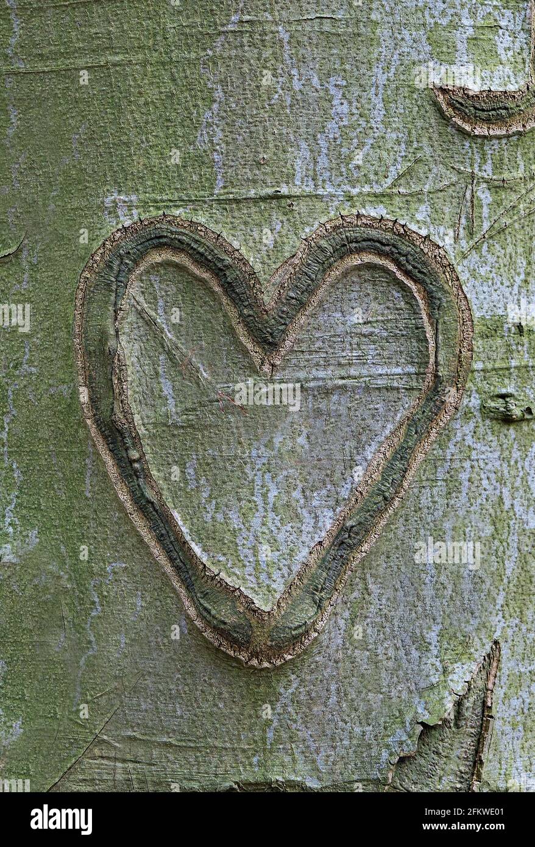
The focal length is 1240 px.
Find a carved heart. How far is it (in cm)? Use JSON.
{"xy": [267, 408], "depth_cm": 42.8}
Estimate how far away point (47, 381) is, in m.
0.438
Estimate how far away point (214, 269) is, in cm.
42.9
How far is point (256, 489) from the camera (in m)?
0.426
